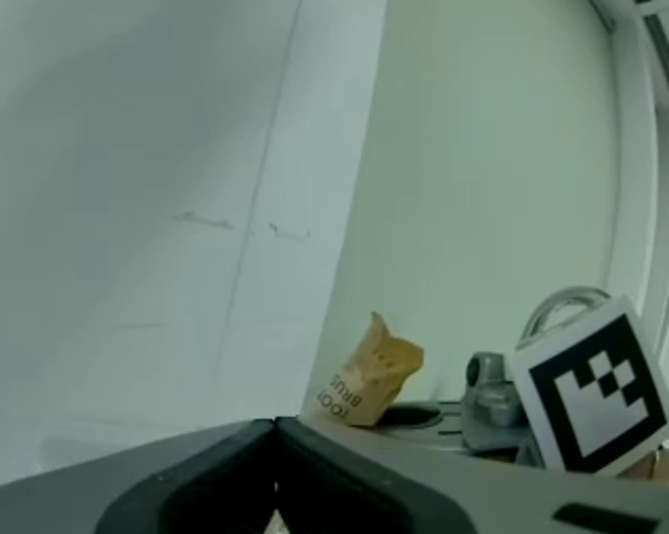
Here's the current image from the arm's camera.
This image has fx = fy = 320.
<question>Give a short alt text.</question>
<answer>Gripper's view of pale walls and small objects</answer>
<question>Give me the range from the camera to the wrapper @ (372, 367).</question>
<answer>approximately 6.1in</answer>
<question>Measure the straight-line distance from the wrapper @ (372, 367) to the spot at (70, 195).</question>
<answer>approximately 9.4in</answer>
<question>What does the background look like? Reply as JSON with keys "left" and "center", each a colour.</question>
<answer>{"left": "white", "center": "pale green"}</answer>
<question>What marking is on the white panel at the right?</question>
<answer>It has a black square border with a blocky black-and-white pattern inside, like a fiducial marker.</answer>
